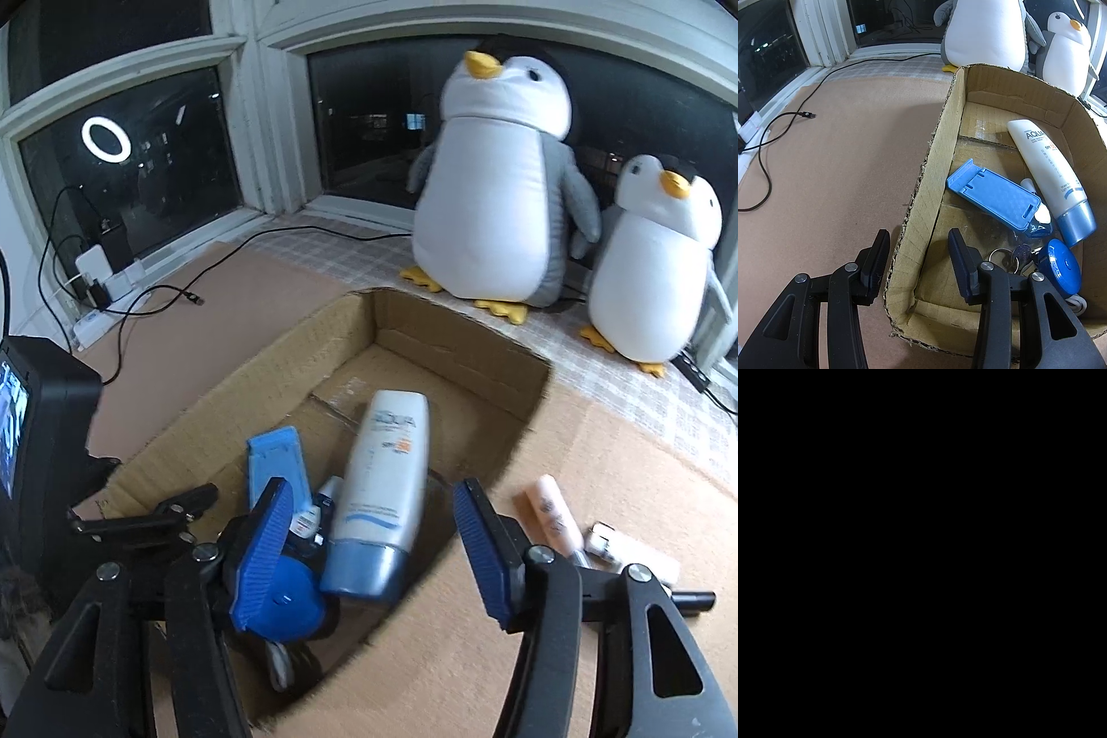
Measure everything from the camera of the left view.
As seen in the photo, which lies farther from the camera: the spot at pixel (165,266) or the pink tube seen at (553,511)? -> The spot at pixel (165,266).
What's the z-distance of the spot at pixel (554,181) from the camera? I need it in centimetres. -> Around 25.8 cm.
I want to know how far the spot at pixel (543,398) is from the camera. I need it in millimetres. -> Around 189 mm.
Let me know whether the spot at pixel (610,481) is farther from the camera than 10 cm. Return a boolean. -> True
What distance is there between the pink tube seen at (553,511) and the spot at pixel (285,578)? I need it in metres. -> Around 0.161 m.
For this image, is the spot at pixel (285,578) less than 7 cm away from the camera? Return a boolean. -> False
